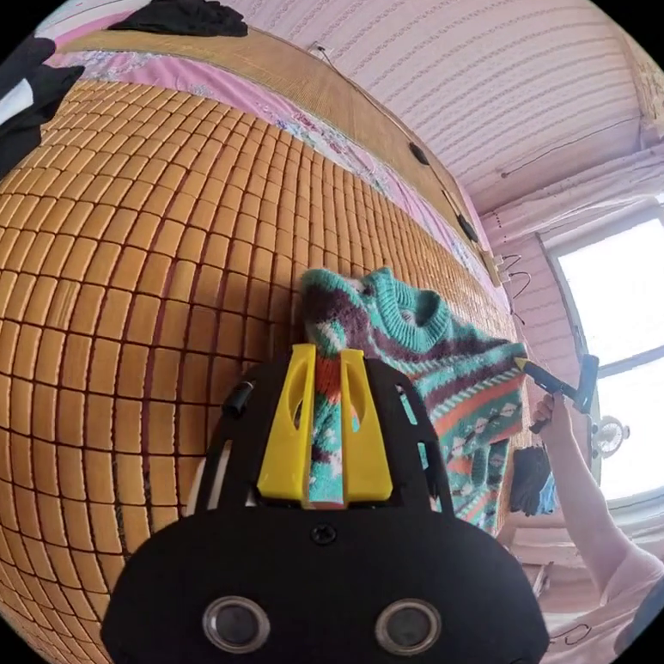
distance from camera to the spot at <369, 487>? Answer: ~59 mm
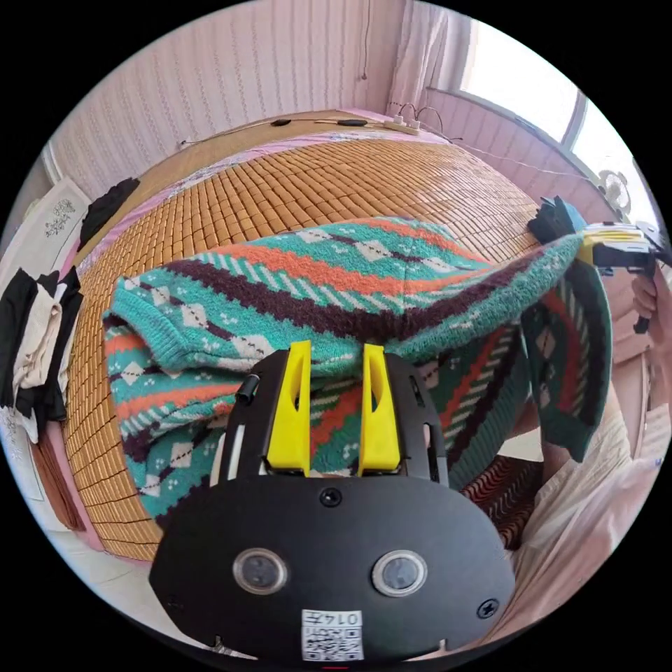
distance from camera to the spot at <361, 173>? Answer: ~391 mm
